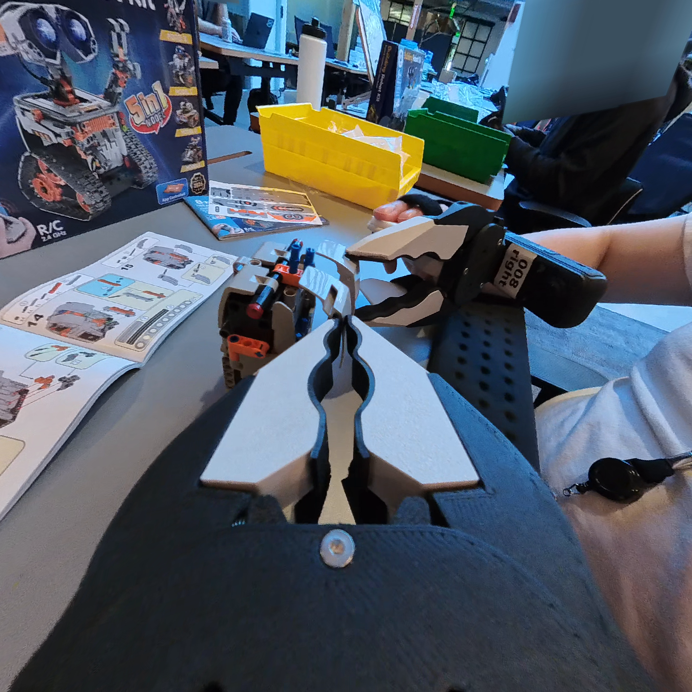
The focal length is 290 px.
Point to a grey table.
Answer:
(150, 430)

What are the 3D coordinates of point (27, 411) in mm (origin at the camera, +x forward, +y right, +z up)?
(178, -195, -40)

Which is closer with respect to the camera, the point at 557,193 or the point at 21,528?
the point at 21,528

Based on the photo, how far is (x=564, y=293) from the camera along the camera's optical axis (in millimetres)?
209

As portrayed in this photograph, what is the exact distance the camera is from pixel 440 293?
0.800ft

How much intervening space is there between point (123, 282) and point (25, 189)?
0.123 metres

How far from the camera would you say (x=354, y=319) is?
128mm

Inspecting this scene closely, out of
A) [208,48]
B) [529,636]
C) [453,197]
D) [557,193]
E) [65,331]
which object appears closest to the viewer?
[529,636]

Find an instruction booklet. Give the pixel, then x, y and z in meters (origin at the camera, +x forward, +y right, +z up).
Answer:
(93, 299), at (0.256, -0.222, 0.041)

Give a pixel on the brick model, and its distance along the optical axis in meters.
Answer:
(269, 307), 0.154 meters

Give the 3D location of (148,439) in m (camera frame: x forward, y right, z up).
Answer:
(0.193, -0.131, -0.062)

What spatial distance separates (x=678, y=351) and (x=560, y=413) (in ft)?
0.348

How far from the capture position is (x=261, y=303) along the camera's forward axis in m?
0.144

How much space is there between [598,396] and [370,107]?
47.00 inches

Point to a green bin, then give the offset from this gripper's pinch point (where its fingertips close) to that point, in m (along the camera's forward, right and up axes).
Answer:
(457, 146), offset (0.645, 0.306, 0.535)

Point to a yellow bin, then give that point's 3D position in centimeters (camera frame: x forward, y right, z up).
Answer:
(337, 164), at (53.5, -1.6, 33.4)

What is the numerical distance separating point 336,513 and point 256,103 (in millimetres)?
3723

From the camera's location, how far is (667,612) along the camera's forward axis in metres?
0.176

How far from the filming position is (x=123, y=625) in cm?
4.2

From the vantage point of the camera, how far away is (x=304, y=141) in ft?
1.734

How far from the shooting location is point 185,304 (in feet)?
0.910

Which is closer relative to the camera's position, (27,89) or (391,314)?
(391,314)

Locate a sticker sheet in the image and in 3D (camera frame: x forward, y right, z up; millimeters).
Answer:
(258, 209), at (459, -138, 215)
